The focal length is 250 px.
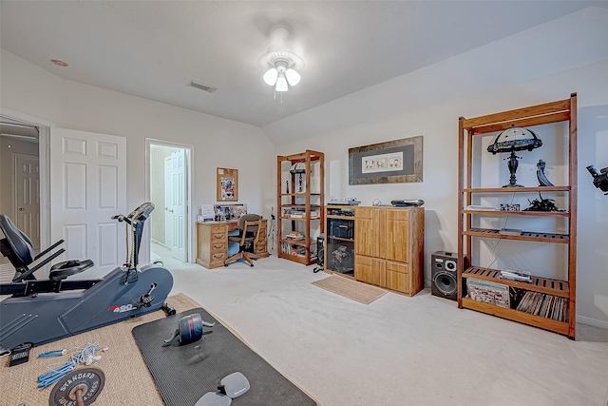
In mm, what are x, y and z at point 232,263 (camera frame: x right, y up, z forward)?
(-1316, -1116, 4586)

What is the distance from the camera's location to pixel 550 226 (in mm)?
2594

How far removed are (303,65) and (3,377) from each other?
3.23m

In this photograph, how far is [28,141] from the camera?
4723 millimetres

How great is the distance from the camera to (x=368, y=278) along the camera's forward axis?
354 centimetres

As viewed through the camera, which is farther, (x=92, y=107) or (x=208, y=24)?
(x=92, y=107)

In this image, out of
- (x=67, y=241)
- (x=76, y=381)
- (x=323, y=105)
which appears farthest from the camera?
(x=323, y=105)

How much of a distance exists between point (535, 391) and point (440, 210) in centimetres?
214

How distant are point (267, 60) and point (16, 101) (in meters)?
2.85

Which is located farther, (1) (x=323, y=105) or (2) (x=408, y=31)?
(1) (x=323, y=105)

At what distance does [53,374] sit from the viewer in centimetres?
112

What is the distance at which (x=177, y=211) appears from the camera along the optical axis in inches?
201

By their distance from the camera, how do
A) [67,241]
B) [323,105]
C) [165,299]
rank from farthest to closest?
[323,105] > [67,241] > [165,299]

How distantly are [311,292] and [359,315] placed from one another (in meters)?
0.79

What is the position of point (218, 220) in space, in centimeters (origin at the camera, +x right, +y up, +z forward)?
(-166, -33, 481)

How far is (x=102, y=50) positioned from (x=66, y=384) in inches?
124

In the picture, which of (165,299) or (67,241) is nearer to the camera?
(165,299)

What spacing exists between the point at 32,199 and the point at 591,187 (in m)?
8.24

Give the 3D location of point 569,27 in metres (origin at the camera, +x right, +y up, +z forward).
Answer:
(2.34, 1.55, 2.20)

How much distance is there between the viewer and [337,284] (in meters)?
3.50

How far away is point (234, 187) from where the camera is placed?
5219 millimetres

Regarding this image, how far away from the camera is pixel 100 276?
3555mm

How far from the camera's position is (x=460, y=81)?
3.00 metres
